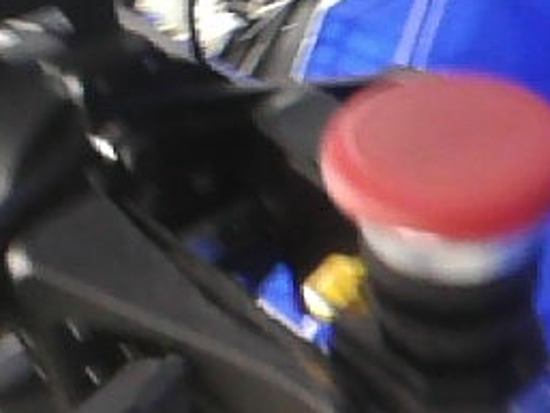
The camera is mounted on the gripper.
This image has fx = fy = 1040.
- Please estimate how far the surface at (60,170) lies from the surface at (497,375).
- ~10.7 cm
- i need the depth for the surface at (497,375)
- ~16.2 cm
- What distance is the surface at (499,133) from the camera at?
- ~14.7 cm
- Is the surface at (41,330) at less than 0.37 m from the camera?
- yes
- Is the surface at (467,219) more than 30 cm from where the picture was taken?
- no
